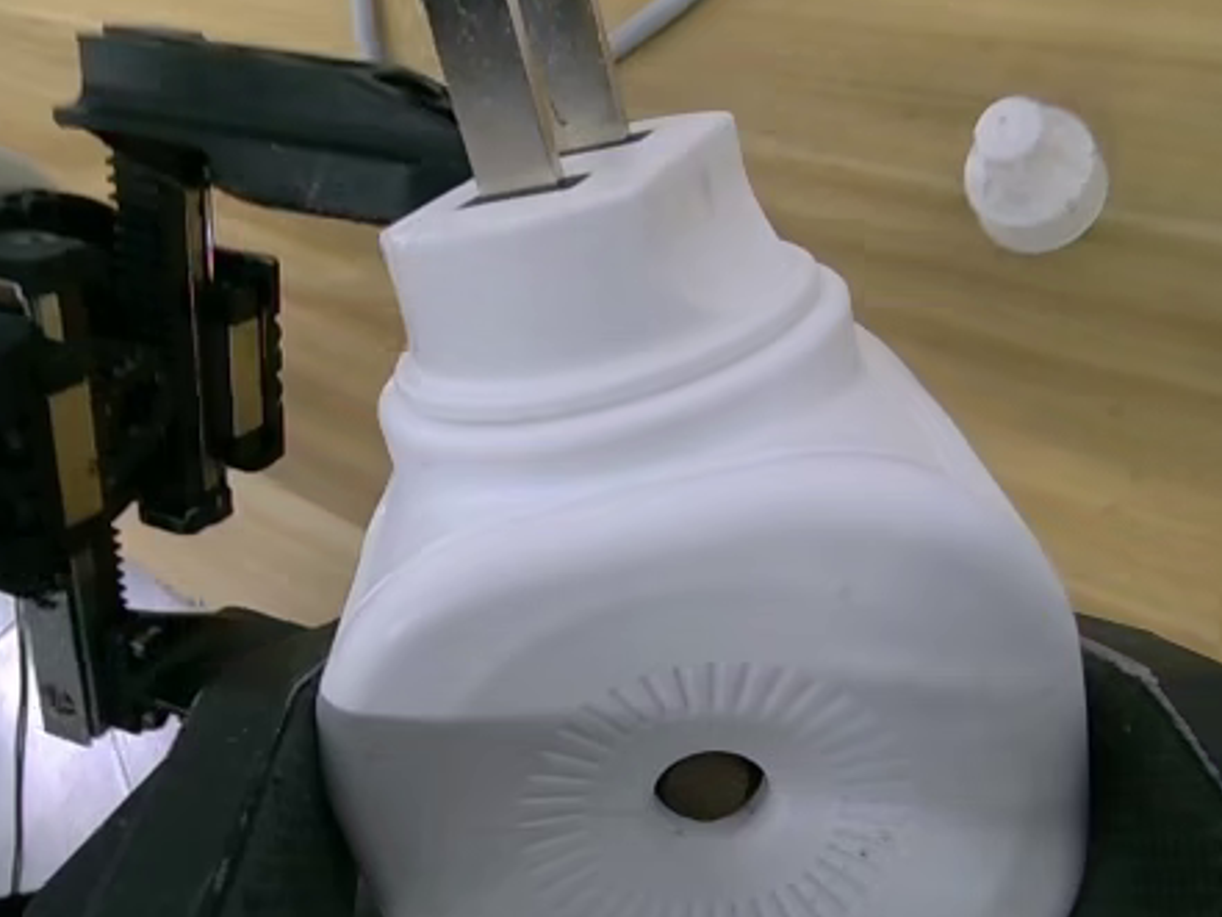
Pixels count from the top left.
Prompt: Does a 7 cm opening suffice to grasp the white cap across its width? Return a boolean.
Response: true

